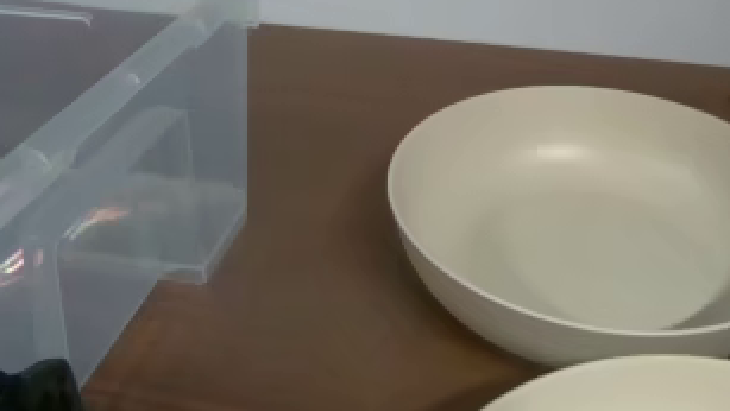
Question: Estimate the distance between the camera and point (x=296, y=269).
Answer: approx. 38.7 cm

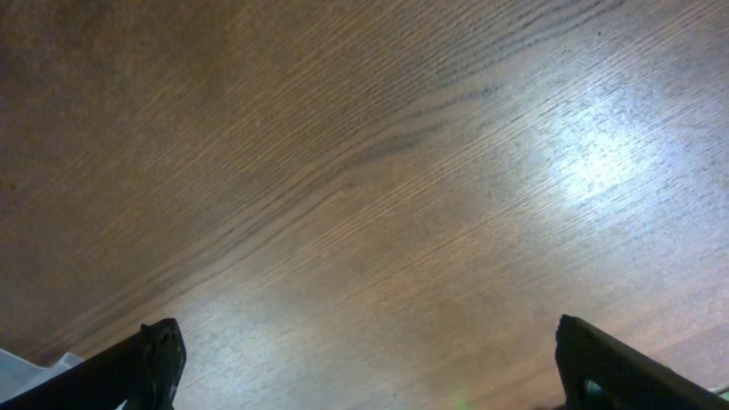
Question: Estimate the distance between the camera and point (x=213, y=163).
Answer: approx. 21.5 cm

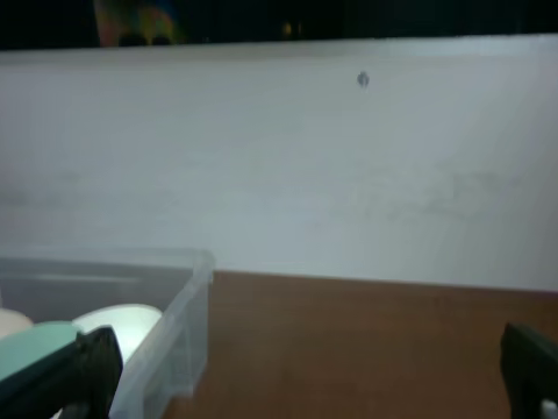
Question: Estimate the distance between the camera and point (x=200, y=334).
Answer: approx. 43.0 cm

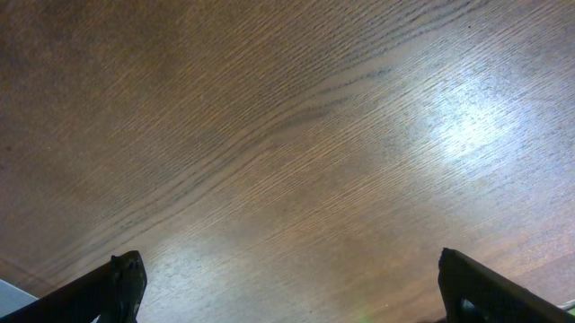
Question: Estimate the distance between the camera and point (x=451, y=232).
Answer: approx. 28.0 cm

